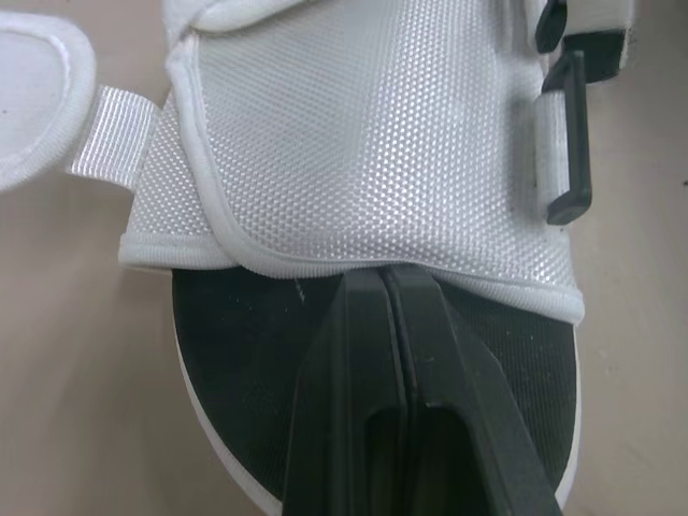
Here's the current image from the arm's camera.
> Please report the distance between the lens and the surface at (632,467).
9.7 cm
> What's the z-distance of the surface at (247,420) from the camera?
9.3 cm
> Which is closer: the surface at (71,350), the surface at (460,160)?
the surface at (460,160)
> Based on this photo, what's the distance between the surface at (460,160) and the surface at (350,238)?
3.4 cm
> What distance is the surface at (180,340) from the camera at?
10.5 cm
